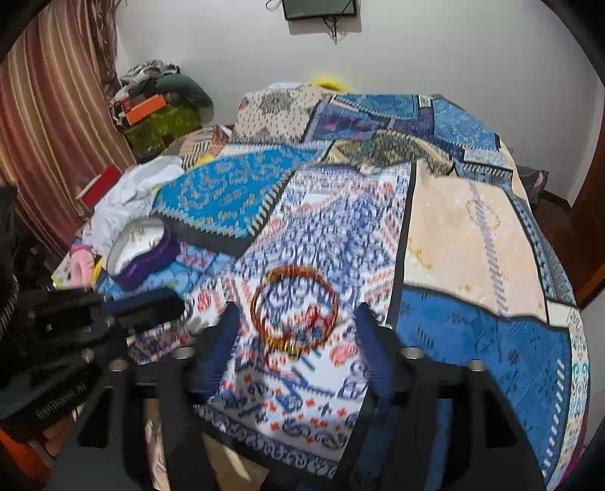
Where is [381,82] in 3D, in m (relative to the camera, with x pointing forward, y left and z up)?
(1.023, -0.498, 0.969)

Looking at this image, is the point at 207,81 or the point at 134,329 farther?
the point at 207,81

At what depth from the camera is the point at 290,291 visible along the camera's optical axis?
0.161 m

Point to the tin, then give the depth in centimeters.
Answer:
(151,257), 23.3 centimeters

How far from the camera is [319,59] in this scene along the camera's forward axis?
1.021 m

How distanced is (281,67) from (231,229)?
54.60 inches

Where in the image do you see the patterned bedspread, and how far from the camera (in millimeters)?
[473,234], 196 millimeters

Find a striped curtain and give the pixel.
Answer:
(49, 113)

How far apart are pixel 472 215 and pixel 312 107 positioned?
499 mm

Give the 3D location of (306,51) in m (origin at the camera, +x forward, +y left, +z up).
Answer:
(0.997, -0.066, 1.165)

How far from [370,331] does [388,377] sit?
0.098ft

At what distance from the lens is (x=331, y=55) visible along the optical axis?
3.227ft

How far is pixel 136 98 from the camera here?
3.381ft

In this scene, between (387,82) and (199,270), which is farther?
(387,82)

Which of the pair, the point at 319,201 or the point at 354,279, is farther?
the point at 319,201

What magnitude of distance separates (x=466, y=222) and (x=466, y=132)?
45.2 cm

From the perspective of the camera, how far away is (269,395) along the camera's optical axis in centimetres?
11.0

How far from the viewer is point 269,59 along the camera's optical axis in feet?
3.567

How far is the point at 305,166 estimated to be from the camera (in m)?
0.346

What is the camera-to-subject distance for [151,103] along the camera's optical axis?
1.064 m
